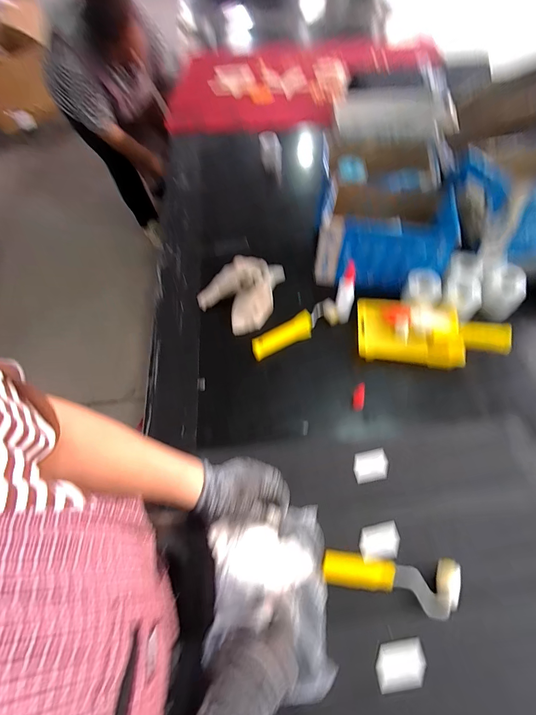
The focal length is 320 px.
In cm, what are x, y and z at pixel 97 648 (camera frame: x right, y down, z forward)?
(-11.4, 19.4, 21.7)

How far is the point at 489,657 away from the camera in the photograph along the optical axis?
39.2cm

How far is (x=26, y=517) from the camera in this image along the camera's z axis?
0.215 metres

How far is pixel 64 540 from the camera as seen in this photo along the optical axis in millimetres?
227

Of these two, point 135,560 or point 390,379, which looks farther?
point 390,379

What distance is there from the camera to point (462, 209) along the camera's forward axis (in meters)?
0.702

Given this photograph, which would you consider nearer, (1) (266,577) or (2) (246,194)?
(1) (266,577)

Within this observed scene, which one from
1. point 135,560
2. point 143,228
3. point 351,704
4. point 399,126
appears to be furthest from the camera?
point 143,228

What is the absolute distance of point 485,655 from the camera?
0.393 m

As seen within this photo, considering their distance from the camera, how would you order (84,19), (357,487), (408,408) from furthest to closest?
(84,19), (408,408), (357,487)

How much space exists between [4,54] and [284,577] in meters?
2.287

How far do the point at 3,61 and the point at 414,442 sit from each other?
228.1 cm

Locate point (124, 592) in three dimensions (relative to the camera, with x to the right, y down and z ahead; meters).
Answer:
(-0.109, 0.178, 0.245)

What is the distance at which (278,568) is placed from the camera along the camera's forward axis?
0.456 meters

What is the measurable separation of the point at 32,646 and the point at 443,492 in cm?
50.4

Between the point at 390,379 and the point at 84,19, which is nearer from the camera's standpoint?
the point at 390,379

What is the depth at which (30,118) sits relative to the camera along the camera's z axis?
1.664 metres

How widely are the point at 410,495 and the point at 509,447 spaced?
0.191 metres

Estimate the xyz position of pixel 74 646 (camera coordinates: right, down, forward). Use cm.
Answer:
(-12.3, 18.3, 20.5)

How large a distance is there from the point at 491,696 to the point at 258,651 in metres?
0.284

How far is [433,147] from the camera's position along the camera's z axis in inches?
30.65

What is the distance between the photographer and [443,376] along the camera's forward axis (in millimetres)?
628

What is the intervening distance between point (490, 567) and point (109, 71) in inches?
69.30
